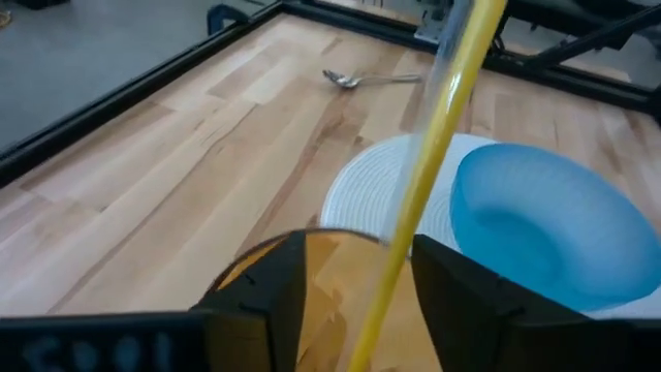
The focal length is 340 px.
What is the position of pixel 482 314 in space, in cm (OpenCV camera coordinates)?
(2.9, 2.5, 6.5)

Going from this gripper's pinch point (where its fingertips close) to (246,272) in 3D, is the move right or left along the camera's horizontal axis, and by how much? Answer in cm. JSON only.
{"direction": "left", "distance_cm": 3.0}

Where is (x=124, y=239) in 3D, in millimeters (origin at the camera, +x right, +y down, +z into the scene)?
(-183, 43, 291)

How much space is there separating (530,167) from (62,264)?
0.446 m

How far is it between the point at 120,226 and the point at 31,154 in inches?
5.04

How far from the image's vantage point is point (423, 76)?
59.3 centimetres

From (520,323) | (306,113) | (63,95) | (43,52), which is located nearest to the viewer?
(520,323)

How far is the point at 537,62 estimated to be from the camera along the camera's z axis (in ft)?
2.006

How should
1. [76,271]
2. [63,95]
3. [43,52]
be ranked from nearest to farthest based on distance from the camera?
1. [76,271]
2. [63,95]
3. [43,52]

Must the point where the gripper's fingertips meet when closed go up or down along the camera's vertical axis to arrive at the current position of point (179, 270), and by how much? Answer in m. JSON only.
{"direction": "down", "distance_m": 0.048}

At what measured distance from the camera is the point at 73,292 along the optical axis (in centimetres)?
25.4

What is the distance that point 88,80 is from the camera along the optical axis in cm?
194.1

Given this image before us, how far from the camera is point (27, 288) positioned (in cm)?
25.1

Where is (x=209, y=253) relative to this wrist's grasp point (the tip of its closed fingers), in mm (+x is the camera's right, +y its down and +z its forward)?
(-119, 37, 183)

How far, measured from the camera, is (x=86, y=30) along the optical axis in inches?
92.75

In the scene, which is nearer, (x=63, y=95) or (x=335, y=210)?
(x=335, y=210)

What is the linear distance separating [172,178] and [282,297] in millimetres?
321

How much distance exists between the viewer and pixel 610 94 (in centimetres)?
59.8

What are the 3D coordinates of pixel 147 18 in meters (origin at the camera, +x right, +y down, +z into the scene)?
(-1.479, -1.367, 2.636)

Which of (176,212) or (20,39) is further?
(20,39)

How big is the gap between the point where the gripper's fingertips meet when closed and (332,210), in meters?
0.235

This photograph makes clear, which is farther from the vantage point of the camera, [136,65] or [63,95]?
[136,65]

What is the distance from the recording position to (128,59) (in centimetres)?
216.3

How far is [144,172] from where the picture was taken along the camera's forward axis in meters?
0.348

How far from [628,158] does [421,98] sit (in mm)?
318

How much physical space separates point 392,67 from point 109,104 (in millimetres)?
442

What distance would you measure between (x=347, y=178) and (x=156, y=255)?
0.205 m
